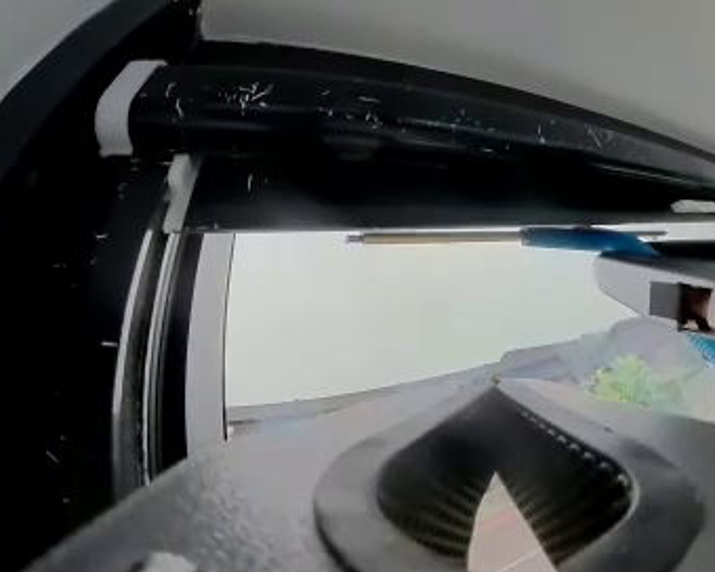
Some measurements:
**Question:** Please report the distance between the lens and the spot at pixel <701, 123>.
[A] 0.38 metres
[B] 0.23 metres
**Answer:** B

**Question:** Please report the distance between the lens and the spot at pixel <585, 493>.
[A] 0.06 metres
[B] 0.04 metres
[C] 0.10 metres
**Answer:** A

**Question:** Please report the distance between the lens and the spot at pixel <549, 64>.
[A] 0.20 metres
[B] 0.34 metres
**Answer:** A

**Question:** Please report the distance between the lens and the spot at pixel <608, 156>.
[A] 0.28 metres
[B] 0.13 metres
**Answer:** B

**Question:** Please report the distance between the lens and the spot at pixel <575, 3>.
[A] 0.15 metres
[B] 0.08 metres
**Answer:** A

